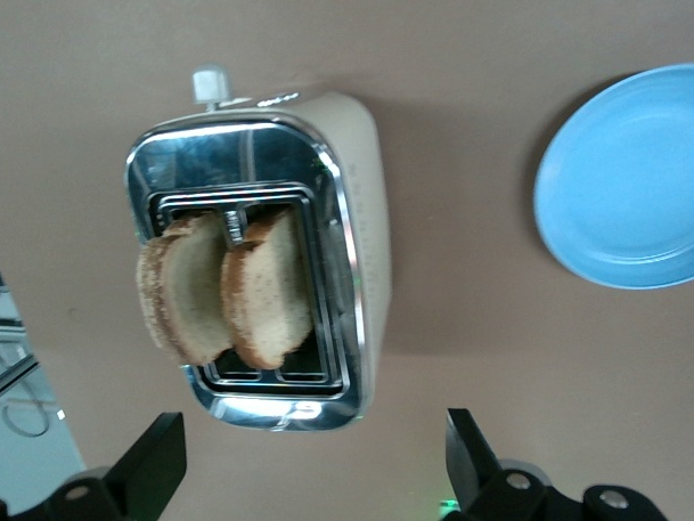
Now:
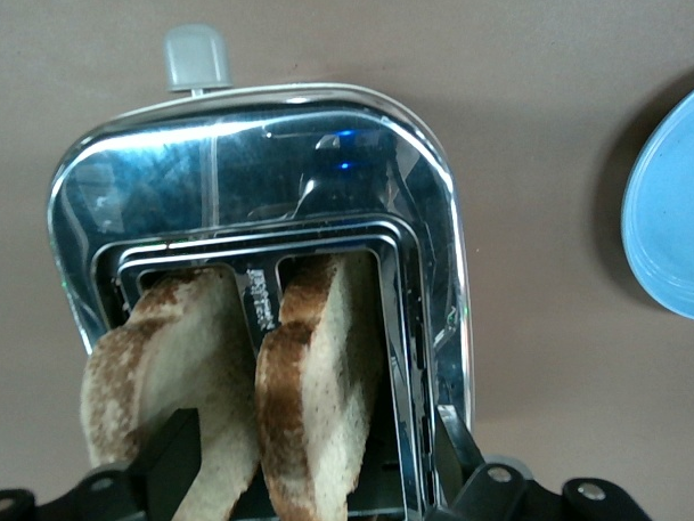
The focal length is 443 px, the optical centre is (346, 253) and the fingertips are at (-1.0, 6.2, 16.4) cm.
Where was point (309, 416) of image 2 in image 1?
[251, 291]
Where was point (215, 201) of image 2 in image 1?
[209, 171]
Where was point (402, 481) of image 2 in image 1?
[319, 350]
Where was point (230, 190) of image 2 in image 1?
[216, 166]
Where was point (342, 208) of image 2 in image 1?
[276, 178]
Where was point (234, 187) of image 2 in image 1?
[218, 164]
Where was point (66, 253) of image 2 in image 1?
[133, 196]
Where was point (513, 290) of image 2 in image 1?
[457, 251]
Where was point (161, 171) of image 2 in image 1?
[181, 154]
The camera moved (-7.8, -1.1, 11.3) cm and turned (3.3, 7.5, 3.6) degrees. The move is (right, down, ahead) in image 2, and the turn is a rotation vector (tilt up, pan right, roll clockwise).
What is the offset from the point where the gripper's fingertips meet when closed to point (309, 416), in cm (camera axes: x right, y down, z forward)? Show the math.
Match in image 1: (251, 291)
Lens distortion: small
Without the rotation = (251, 291) rotated by (-3.3, -7.5, -3.6) degrees = (191, 327)
Shift in x = 191 - 309 = -118 px
Pixels from centre = 191 - 346 = -155 px
Depth = (focal length × move right - pixels from centre × move ahead) / shift = (443 × (-7.8) - (-155) × 11.3) / (-118) = (-3455.4 - (-1751.5)) / (-118) = -1703.9 / (-118) = 14.4 cm
Right of the camera = (x - centre x) × depth / focal length = (309 - 346) × 14.4 / 443 = -1.2 cm
Down from the camera = (y - centre y) × depth / focal length = (416 - 253) × 14.4 / 443 = 5.3 cm
Offset = (right, down, depth) - fingertips = (-1.2, 5.3, 14.4) - (-1.0, 6.2, 16.4) = (-0.2, -0.9, -2.0) cm
Between the fingers? maybe
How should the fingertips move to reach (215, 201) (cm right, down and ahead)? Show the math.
Match in image 1: (209, 171)
Lens distortion: small
Without the rotation = (209, 171) rotated by (-3.3, -7.5, -3.6) degrees = (140, 205)
Shift in x = 140 - 215 = -75 px
Pixels from centre = 140 - 346 = -206 px
Depth = (focal length × move right - pixels from centre × move ahead) / shift = (443 × (-7.8) - (-206) × 11.3) / (-75) = (-3455.4 - (-2327.8)) / (-75) = -1127.6 / (-75) = 15.0 cm
Right of the camera = (x - centre x) × depth / focal length = (215 - 346) × 15.0 / 443 = -4.4 cm
Down from the camera = (y - centre y) × depth / focal length = (201 - 253) × 15.0 / 443 = -1.8 cm
Offset = (right, down, depth) - fingertips = (-4.4, -1.8, 15.0) - (-1.0, 6.2, 16.4) = (-3.4, -8.0, -1.4) cm
Between the fingers? no
